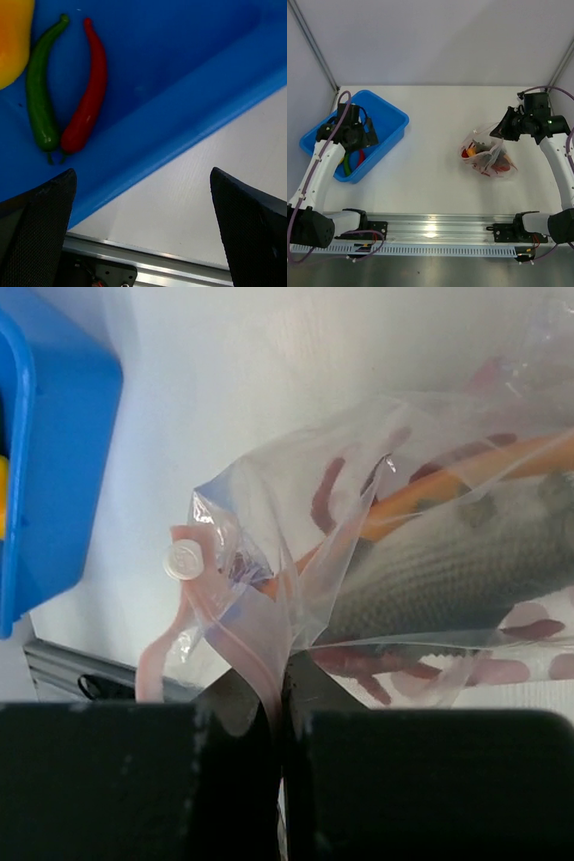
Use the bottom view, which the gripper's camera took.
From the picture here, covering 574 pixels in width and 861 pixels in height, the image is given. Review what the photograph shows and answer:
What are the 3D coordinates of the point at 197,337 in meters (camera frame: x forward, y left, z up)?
(0.442, 0.087, 0.226)

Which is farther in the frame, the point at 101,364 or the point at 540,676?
the point at 101,364

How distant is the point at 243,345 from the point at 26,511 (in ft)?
0.900

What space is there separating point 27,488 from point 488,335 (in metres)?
0.424

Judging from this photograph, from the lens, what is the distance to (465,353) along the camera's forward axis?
12.68 inches

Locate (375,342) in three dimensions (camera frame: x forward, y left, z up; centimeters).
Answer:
(35.2, -6.7, 17.5)

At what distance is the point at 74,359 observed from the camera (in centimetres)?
42.9

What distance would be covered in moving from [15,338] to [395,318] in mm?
305

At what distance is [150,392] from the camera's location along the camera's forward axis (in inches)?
19.41

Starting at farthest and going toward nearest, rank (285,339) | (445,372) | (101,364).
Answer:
1. (101,364)
2. (285,339)
3. (445,372)

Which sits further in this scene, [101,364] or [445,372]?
[101,364]

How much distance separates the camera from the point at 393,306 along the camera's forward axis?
0.338 metres

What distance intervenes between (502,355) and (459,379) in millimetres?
32

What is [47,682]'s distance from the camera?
0.844 meters

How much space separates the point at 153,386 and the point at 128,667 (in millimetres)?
388

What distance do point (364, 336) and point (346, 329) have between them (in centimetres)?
1.7

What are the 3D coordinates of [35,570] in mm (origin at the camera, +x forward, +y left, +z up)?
(547, 301, 4)

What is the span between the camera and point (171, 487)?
0.514 m

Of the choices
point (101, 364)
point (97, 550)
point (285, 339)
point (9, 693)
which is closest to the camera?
point (285, 339)

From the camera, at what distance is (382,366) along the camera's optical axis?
35.4 centimetres

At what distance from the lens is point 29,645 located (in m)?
0.847

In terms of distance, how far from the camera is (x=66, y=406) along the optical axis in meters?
0.439

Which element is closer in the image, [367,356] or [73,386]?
[367,356]
